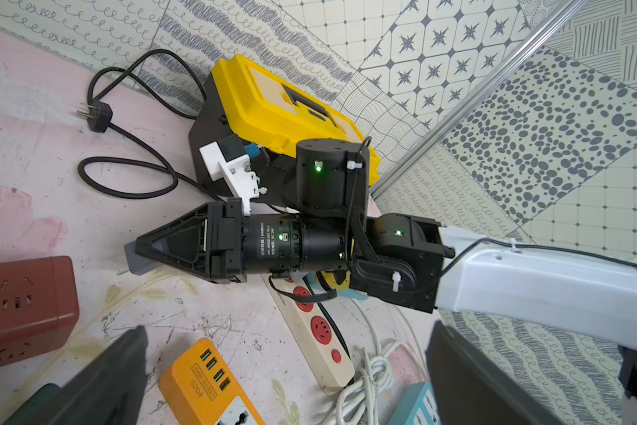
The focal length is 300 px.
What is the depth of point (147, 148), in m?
0.464
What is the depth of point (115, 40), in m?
0.529
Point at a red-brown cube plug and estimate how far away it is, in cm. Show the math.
Location: (24, 301)
Edges: (14, 261), (25, 358)
Span in the image = √((25 − 14)² + (358 − 261)²) = 98 px
Real span ≈ 7.0 cm
Depth = focal length × real span / span in the image = 300 × 7.0 / 98 = 21.4 cm
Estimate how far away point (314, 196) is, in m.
0.260
